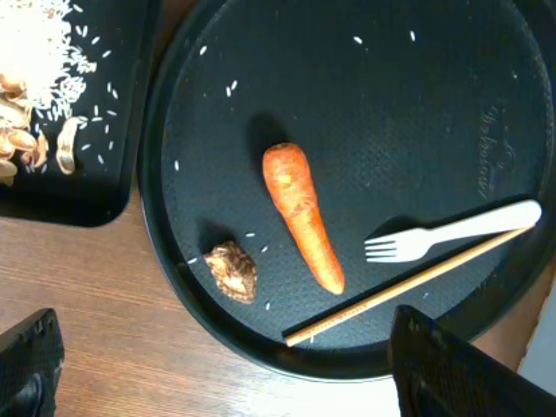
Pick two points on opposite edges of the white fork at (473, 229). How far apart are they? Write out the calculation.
True size ~ 15.8 cm
Opposite edges: (367, 256), (541, 213)
Size in pixels = sqrt((541 - 367)**2 + (256 - 213)**2) = 179 px
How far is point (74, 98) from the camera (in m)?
0.297
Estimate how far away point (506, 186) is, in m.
0.370
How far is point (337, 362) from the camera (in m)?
0.365
